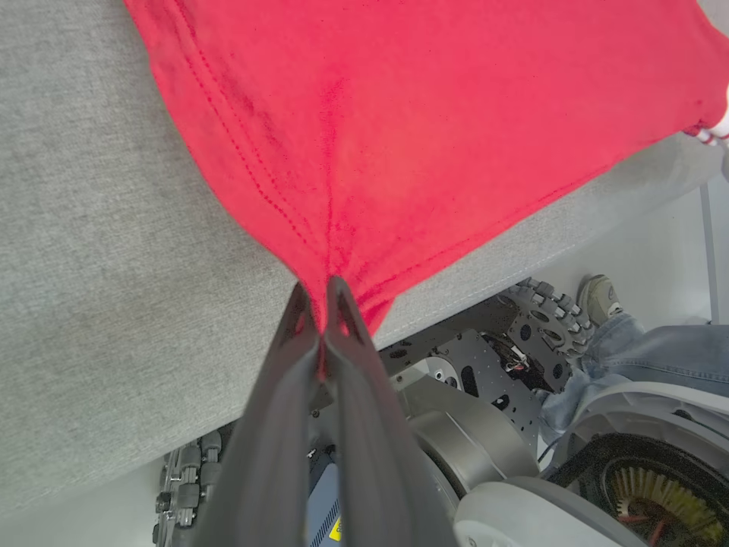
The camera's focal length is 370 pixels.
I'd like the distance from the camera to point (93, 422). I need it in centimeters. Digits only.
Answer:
14.9
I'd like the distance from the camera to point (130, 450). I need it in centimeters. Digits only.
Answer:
15.8
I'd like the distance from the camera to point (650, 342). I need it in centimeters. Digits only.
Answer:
67.0
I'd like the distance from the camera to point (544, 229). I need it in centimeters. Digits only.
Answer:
28.8
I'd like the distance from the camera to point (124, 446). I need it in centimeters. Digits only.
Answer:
15.6
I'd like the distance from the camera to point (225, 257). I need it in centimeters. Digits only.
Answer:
16.6
